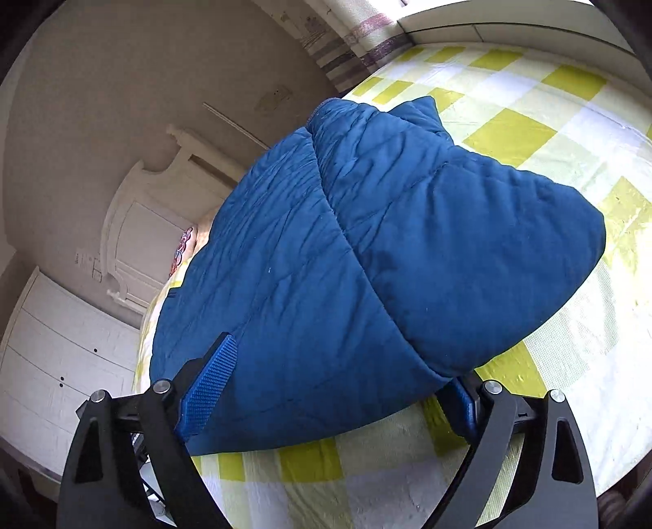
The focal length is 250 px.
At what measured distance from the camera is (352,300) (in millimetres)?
94

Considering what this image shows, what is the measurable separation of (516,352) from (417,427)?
5.9cm

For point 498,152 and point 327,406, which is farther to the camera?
point 498,152

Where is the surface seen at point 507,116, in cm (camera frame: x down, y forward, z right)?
(-11.8, 13.0, 13.8)

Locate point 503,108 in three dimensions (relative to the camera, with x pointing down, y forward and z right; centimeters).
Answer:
(-13.2, 13.5, 14.3)

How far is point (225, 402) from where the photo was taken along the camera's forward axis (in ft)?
0.366

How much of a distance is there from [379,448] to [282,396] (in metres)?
0.061

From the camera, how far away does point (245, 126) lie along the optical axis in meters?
1.010

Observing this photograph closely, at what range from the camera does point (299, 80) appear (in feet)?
2.942

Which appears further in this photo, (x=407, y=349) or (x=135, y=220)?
(x=135, y=220)

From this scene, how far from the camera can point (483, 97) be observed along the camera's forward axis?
15.5 cm

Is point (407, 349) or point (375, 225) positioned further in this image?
point (375, 225)

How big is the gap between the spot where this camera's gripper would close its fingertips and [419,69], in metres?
0.380

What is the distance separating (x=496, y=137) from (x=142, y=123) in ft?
4.628

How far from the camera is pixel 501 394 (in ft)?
0.197

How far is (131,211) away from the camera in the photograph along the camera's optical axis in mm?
1116

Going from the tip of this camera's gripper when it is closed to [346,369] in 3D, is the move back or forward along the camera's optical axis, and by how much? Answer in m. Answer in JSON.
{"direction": "back", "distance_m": 0.044}

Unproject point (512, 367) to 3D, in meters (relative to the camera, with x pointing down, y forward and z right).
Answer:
(0.042, 0.081, 0.080)

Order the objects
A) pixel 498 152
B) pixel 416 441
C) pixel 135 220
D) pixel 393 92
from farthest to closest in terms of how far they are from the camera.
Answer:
1. pixel 135 220
2. pixel 393 92
3. pixel 498 152
4. pixel 416 441

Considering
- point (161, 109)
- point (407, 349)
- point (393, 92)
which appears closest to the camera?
point (407, 349)

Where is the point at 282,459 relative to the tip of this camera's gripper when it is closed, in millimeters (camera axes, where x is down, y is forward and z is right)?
(99, 12, -34)

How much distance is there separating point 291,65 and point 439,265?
3.920 feet

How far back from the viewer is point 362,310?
0.089 meters

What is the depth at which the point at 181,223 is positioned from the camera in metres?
1.265

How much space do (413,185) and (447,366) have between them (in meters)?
0.075

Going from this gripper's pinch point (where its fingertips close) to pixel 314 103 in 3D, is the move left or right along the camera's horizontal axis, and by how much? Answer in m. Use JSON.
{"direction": "left", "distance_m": 0.065}

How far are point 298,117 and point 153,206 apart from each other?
3.028 ft
